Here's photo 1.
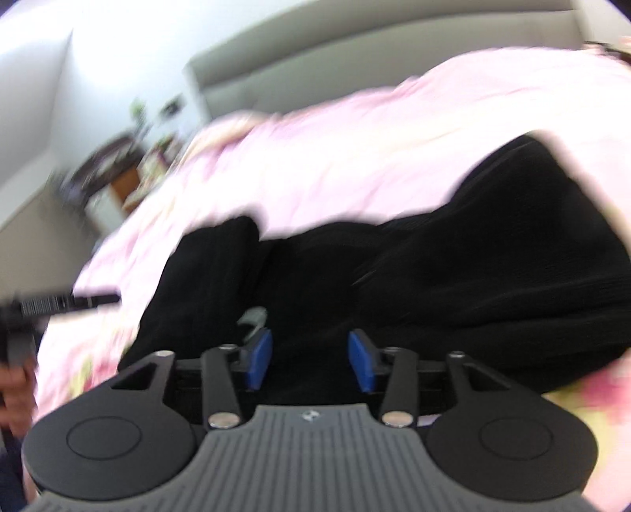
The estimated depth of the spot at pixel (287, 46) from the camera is 100.8 centimeters.
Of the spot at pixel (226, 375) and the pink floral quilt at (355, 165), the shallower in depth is the spot at pixel (226, 375).
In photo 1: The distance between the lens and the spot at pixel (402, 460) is 4.4 centimeters.
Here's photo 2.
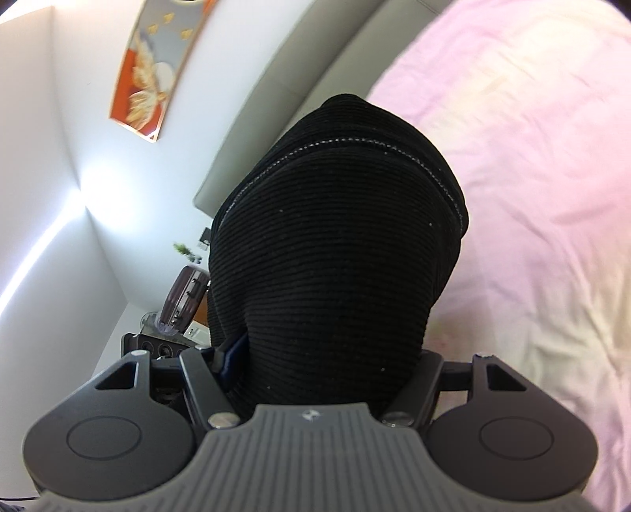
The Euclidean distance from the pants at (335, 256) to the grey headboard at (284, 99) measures 136.6 centimeters.
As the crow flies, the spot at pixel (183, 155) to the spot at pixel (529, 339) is 194.3 centimeters.
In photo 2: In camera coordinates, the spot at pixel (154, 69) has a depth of 123.1 centimeters.
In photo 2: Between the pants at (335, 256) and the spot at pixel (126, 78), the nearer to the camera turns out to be the pants at (335, 256).
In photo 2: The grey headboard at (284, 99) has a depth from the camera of 120.4 centimeters.
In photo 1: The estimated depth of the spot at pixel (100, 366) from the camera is 31.6 centimeters.
